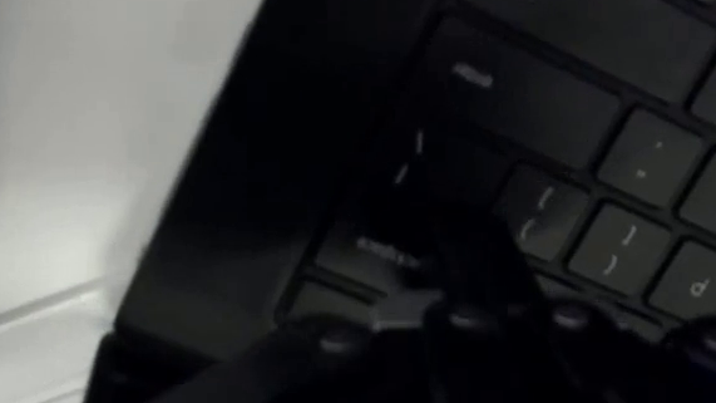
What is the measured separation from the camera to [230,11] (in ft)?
0.515

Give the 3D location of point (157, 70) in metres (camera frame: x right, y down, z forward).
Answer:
(-0.035, -0.023, 0.159)

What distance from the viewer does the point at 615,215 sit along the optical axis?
177mm

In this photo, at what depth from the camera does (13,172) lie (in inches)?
6.34

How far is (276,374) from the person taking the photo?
11.2 centimetres

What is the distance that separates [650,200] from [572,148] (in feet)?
0.064

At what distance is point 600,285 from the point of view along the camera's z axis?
183 millimetres

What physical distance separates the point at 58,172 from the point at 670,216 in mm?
115

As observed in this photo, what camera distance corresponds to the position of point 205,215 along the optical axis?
0.164 meters

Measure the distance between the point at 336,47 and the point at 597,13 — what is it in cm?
4.6

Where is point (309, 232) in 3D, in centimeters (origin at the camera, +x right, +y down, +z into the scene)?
(-0.9, 0.6, 16.8)

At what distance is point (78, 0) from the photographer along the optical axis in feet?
0.498

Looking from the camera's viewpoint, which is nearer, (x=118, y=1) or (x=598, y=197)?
(x=118, y=1)

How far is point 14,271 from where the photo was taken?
0.168 meters

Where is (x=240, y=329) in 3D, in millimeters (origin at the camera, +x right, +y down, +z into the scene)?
(-22, 24, 174)

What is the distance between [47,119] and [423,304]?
0.239 ft

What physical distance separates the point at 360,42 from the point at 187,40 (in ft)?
0.098

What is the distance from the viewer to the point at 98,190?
165 mm

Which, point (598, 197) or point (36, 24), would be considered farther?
point (598, 197)

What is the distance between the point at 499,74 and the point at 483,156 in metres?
0.015
